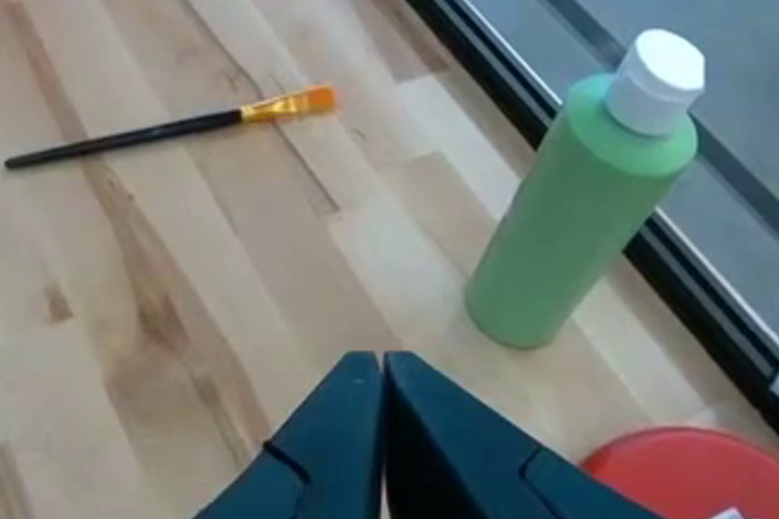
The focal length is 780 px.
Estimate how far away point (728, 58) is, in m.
1.870
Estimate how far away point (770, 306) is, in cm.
146.0
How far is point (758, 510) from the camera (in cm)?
31.6
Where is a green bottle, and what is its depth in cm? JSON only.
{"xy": [619, 145], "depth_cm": 26.7}
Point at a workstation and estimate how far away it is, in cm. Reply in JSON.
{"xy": [55, 332], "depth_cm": 35.1}
